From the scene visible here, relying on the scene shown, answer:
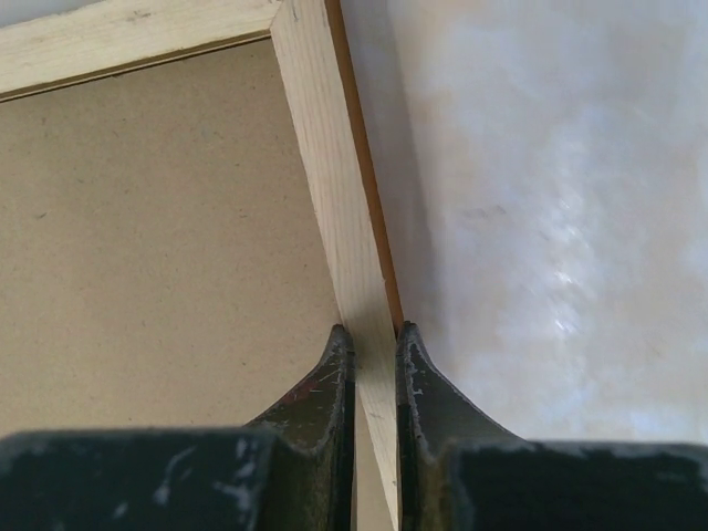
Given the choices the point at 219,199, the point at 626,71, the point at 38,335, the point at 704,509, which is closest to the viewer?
the point at 704,509

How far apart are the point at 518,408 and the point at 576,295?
0.045 metres

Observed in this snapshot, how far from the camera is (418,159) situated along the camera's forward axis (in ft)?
0.465

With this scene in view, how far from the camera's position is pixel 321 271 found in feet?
0.514

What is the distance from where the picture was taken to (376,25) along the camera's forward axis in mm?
132

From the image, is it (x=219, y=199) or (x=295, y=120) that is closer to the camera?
(x=295, y=120)

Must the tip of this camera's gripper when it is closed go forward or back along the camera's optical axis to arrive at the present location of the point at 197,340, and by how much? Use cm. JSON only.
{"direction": "forward", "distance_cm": 2.4}

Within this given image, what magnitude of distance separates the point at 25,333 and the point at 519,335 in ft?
0.580

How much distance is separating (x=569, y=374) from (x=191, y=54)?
153 mm

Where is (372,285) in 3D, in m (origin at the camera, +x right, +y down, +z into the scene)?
(0.006, 0.006, 0.142)

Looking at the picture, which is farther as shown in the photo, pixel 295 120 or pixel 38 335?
pixel 38 335

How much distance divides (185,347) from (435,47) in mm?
129

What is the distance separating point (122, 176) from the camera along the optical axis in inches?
6.24

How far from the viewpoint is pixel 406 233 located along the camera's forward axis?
15.0 cm

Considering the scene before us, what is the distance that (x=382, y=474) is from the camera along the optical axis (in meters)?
0.165

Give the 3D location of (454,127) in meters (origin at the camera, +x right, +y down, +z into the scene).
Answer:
(0.029, -0.040, 0.137)

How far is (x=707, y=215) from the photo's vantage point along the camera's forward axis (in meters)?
0.130

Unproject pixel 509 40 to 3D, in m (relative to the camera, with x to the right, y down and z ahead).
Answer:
(0.042, -0.061, 0.127)

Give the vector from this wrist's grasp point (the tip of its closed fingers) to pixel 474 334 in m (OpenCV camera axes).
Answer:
(0.031, 0.001, 0.007)

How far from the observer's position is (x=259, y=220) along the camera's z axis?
0.509ft

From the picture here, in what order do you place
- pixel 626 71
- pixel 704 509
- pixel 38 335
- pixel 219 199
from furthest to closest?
1. pixel 38 335
2. pixel 219 199
3. pixel 626 71
4. pixel 704 509

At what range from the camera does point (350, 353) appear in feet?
0.413

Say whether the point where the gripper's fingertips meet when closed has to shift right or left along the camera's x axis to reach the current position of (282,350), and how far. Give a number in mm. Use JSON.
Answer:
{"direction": "left", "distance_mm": 33}

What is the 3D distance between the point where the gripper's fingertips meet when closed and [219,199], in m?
0.066

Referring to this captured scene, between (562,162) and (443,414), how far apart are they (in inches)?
3.52

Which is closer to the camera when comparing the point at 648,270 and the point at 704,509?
the point at 704,509

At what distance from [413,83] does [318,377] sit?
0.283 feet
